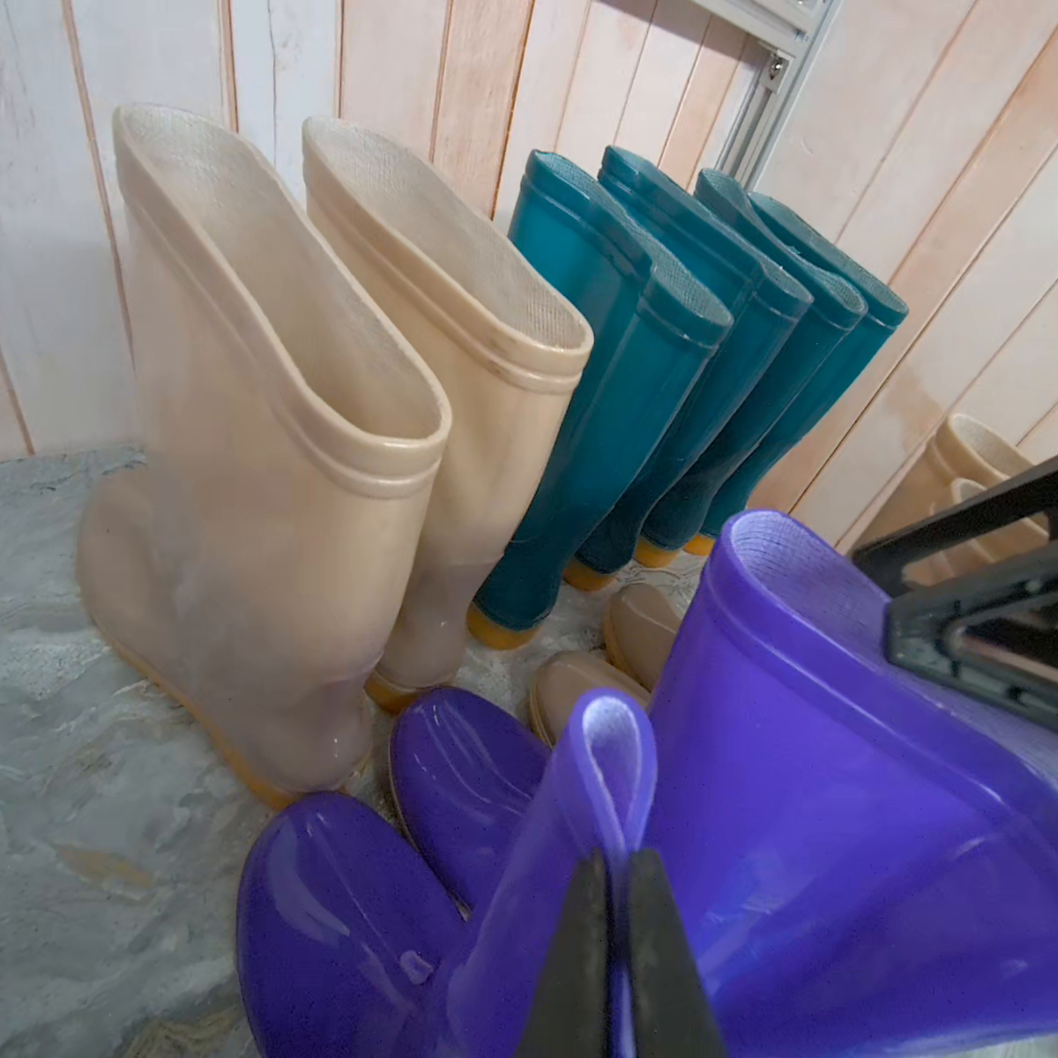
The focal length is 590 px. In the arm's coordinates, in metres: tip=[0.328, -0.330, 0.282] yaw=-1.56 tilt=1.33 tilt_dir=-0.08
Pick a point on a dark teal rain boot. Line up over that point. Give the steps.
Dark teal rain boot: at (659, 321)
Where the gripper would land: below the picture
Gap right in the picture ≈ 0.023 m
Gap up in the picture ≈ 0.233 m
Picture right, in the arm's axes = (cos(yaw), sin(yaw)) = (cos(-1.56), sin(-1.56)) = (0.011, -1.000)
Picture up, in the arm's axes = (-sin(yaw), cos(yaw)) = (1.000, 0.011)
Move = gap right * picture right + gap up * picture up = 0.023 * (0.011, -1.000) + 0.233 * (1.000, 0.011) = (0.233, -0.020) m
Target = tip + move = (0.328, -0.330) + (0.233, -0.020) = (0.561, -0.350) m
Length of the move = sqrt(0.233^2 + (-0.020)^2) = 0.234 m
Lined up already (within 0.02 m)? 0.234 >= 0.02, so no
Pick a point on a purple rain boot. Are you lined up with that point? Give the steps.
Purple rain boot: at (465, 758)
Where the gripper would land: below the picture
Gap right in the picture ≈ -0.012 m
Gap up in the picture ≈ 0.128 m
Picture right, in the arm's axes = (cos(yaw), sin(yaw)) = (cos(-1.56), sin(-1.56)) = (0.011, -1.000)
Picture up, in the arm's axes = (-sin(yaw), cos(yaw)) = (1.000, 0.011)
Move = gap right * picture right + gap up * picture up = -0.012 * (0.011, -1.000) + 0.128 * (1.000, 0.011) = (0.128, 0.013) m
Target = tip + move = (0.328, -0.330) + (0.128, 0.013) = (0.456, -0.317) m
Length of the move = sqrt(0.128^2 + 0.013^2) = 0.129 m
Lined up (within 0.02 m)? 0.129 >= 0.02, so no
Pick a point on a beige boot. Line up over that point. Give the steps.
Beige boot: at (248, 548)
Where the gripper would land: below the picture
Gap right in the picture ≈ -0.108 m
Gap up in the picture ≈ 0.115 m
Picture right, in the arm's axes = (cos(yaw), sin(yaw)) = (cos(-1.56), sin(-1.56)) = (0.011, -1.000)
Picture up, in the arm's axes = (-sin(yaw), cos(yaw)) = (1.000, 0.011)
Move = gap right * picture right + gap up * picture up = -0.108 * (0.011, -1.000) + 0.115 * (1.000, 0.011) = (0.114, 0.109) m
Target = tip + move = (0.328, -0.330) + (0.114, 0.109) = (0.442, -0.221) m
Length of the move = sqrt(0.114^2 + 0.109^2) = 0.158 m
Lined up already (within 0.02 m)? 0.158 >= 0.02, so no
